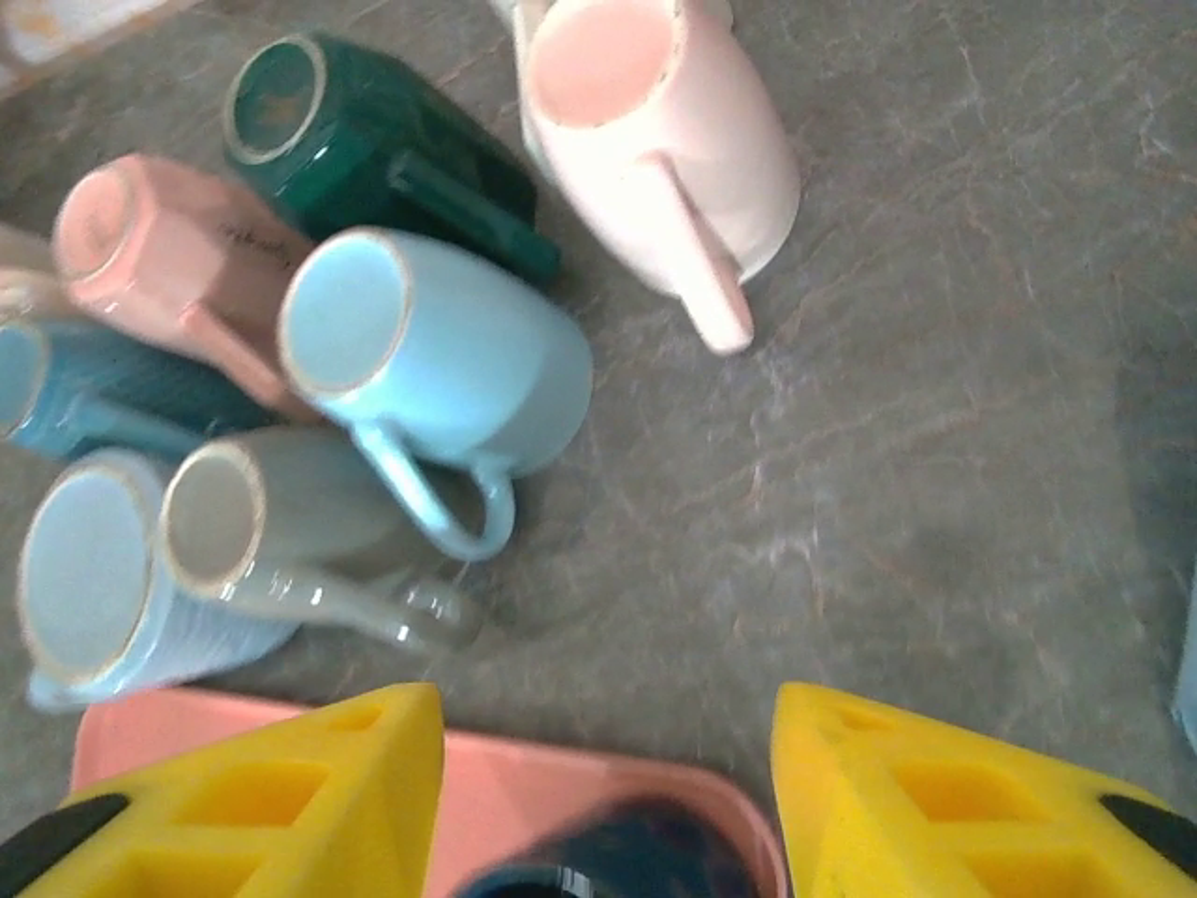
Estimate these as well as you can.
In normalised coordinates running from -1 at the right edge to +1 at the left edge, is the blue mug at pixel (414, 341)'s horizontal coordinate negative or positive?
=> positive
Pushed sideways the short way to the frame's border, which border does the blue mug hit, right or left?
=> left
